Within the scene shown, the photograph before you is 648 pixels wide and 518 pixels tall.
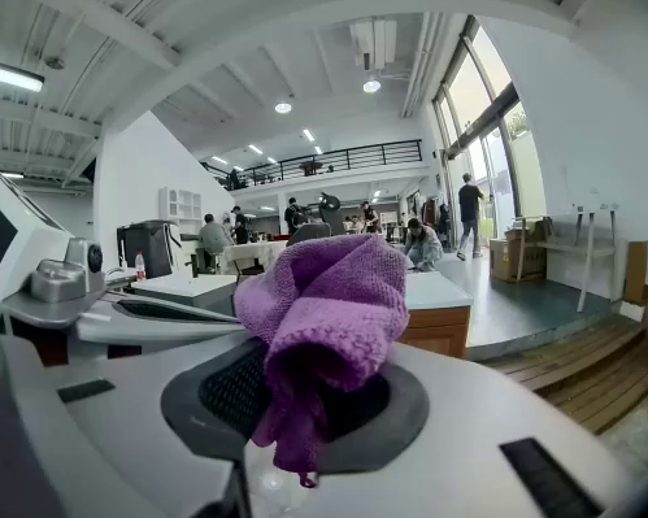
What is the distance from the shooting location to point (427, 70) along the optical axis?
3388mm

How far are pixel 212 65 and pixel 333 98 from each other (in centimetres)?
515.0

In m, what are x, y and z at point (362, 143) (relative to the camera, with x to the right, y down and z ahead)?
(1.375, -3.745, 5.777)

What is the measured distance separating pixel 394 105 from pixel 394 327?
7.301 m

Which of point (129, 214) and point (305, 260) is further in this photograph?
point (129, 214)

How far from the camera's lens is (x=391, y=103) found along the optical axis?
498.9 centimetres

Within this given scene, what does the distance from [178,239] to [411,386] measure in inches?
123.51

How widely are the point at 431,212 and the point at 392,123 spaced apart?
3.285 meters

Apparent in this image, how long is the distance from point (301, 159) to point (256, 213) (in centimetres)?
253.5

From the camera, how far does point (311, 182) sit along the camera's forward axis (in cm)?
617.3

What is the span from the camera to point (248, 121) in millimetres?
5131

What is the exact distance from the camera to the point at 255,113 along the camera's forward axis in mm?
5033

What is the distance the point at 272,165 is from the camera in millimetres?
6398

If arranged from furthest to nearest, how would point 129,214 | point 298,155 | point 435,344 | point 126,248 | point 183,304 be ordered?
point 298,155, point 129,214, point 126,248, point 183,304, point 435,344

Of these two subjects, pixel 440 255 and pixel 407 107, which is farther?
pixel 407 107

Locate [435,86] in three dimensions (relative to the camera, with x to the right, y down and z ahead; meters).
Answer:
(3.159, -4.394, 3.745)

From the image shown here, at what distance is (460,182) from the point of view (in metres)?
4.151

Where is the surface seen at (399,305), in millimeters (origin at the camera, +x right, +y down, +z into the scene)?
(32, 20, 82)

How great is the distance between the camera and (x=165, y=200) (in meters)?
2.800

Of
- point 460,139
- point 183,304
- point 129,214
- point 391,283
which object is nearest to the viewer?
point 391,283

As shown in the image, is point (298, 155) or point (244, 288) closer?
point (244, 288)

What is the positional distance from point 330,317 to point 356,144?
6.965 meters

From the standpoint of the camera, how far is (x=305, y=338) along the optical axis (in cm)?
6.6
